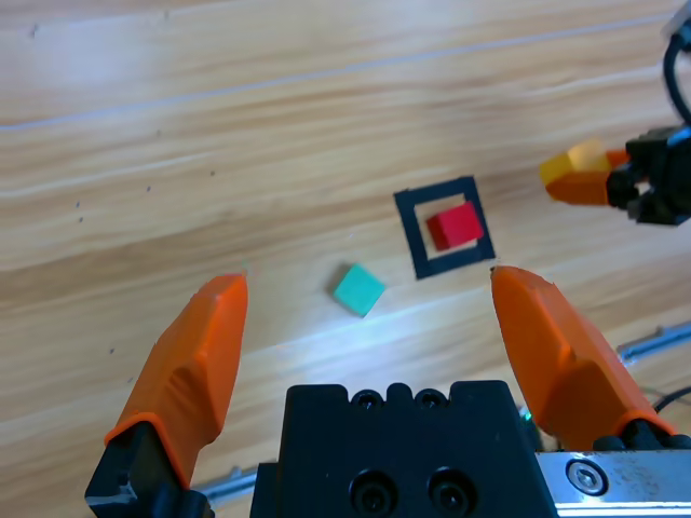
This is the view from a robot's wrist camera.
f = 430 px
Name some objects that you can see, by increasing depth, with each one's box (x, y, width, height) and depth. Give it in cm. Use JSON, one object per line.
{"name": "green cube", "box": [334, 264, 50, 53], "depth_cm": 42.4}
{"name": "red cube", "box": [426, 202, 58, 49], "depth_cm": 44.8}
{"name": "black square frame", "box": [394, 177, 102, 103], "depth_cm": 48.4}

